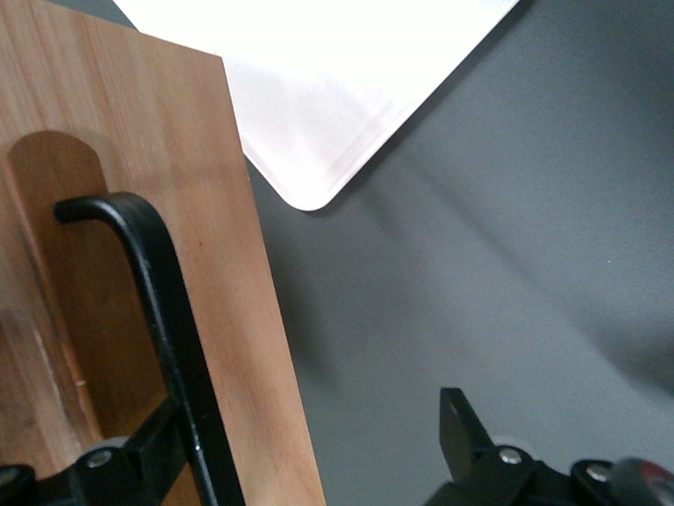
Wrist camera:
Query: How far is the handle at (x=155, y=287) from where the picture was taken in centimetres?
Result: It's 11.4 centimeters away.
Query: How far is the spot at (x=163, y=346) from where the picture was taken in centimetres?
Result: It's 11.6 centimeters away.
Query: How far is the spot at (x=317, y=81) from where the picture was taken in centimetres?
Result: It's 35.0 centimeters away.
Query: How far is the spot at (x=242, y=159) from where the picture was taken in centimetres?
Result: It's 21.6 centimeters away.
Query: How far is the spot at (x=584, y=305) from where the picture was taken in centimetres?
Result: It's 31.2 centimeters away.
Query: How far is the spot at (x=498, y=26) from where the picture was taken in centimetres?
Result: It's 28.9 centimeters away.
